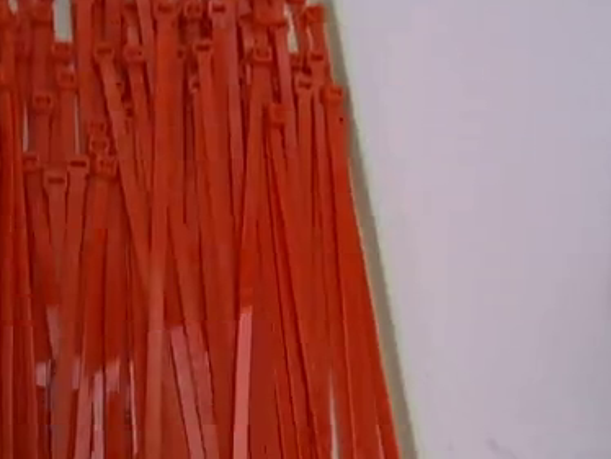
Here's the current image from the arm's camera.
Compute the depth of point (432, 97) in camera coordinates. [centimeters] Approximately 33.0 cm
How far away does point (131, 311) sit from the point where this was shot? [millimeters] Approximately 250 mm
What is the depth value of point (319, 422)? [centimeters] Approximately 26.1 cm
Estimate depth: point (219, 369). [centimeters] Approximately 25.2 cm
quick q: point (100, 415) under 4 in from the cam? No
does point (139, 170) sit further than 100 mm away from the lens Yes
